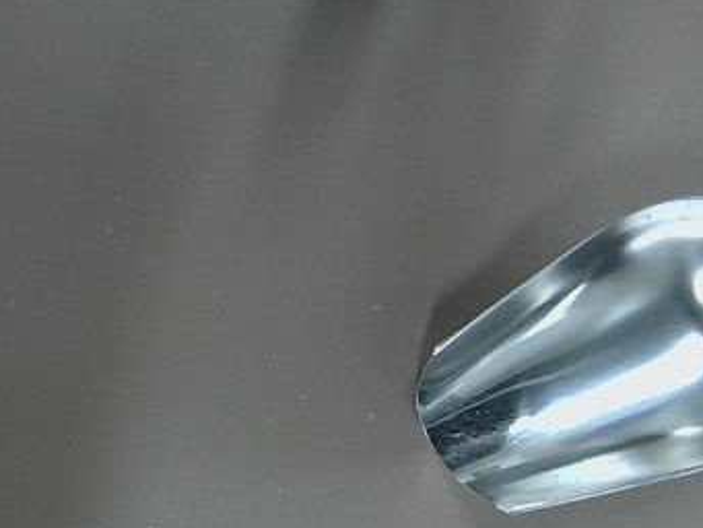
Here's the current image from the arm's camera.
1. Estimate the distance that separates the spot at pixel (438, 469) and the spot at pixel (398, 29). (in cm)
16.9cm
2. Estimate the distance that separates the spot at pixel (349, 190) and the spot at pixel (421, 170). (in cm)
2.9cm
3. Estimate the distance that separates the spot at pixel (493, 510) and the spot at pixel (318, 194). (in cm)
14.0cm
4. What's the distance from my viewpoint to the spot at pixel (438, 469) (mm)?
367mm
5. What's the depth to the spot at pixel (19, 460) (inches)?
13.6in
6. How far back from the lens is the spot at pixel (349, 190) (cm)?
36.5cm
